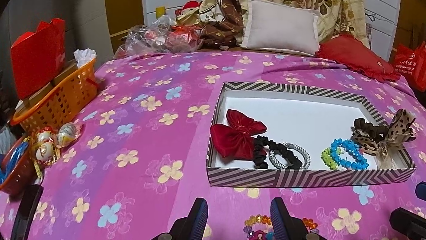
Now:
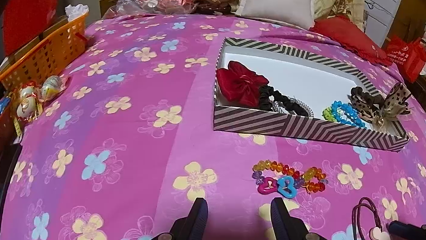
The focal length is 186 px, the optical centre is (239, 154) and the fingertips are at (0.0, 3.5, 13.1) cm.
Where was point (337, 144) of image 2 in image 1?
[334, 187]
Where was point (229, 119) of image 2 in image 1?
[223, 177]
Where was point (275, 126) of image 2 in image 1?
[267, 180]
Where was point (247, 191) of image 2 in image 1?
out of view
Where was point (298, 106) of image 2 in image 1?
[292, 154]
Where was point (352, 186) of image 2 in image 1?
[347, 231]
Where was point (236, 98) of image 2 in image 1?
[231, 154]
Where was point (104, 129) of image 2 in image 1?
[115, 182]
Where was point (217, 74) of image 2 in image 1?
[211, 131]
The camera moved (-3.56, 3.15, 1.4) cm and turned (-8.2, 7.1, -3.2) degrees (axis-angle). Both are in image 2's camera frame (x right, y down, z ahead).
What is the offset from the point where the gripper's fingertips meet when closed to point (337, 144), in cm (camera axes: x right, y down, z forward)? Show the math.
In image 1: (334, 187)
Lens distortion: significant, but it mostly cancels in the depth
Without the rotation = (334, 187) rotated by (8.2, -7.1, 3.2) degrees = (304, 163)
Shift in x = 304 - 337 = -33 px
Pixels from centre = 304 - 239 = 65 px
Depth = (focal length · move right - pixels from centre · move ahead) / shift = (186 · (-3.56) - 65 · 1.4) / (-33) = (-662.16 - 91) / (-33) = -753.16 / (-33) = 22.8 cm
Right of the camera ≈ 13.2 cm
Down from the camera ≈ -1.4 cm
Offset = (right, down, depth) - fingertips = (13.2, -1.4, 22.8) - (0.0, 3.5, 13.1) = (13.2, -4.9, 9.7) cm
Would the fingertips close on that exact spot? no
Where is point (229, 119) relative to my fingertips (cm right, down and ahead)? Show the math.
In image 1: (223, 177)
Lens distortion: small
Without the rotation = (223, 177) rotated by (8.2, -7.1, 3.2) degrees = (199, 149)
Shift in x = 199 - 229 = -30 px
Pixels from centre = 199 - 239 = -40 px
Depth = (focal length · move right - pixels from centre · move ahead) / shift = (186 · (-3.56) - (-40) · 1.4) / (-30) = (-662.16 - (-56)) / (-30) = -606.16 / (-30) = 20.2 cm
Right of the camera = (x - centre x) · depth / focal length = (229 - 239) · 20.2 / 186 = -1.1 cm
Down from the camera = (y - centre y) · depth / focal length = (119 - 154) · 20.2 / 186 = -3.8 cm
Offset = (right, down, depth) - fingertips = (-1.1, -3.8, 20.2) - (0.0, 3.5, 13.1) = (-1.1, -7.3, 7.1) cm
Would the fingertips close on that exact spot? no
